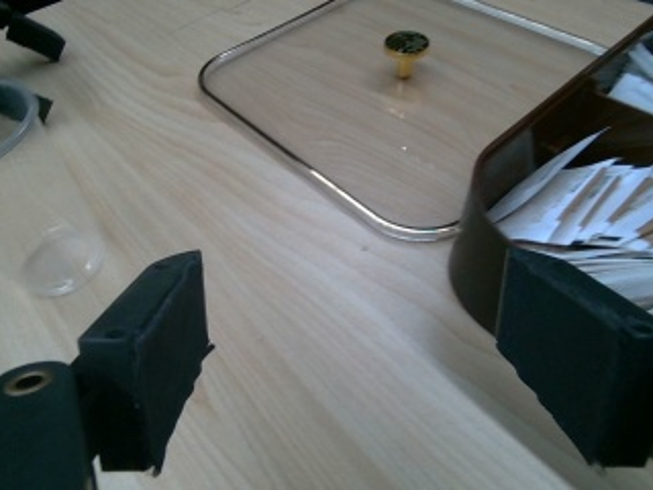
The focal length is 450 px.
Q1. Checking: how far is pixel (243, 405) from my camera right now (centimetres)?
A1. 19.5 cm

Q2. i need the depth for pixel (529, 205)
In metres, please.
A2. 0.213 m

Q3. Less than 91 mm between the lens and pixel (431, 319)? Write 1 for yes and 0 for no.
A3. 0

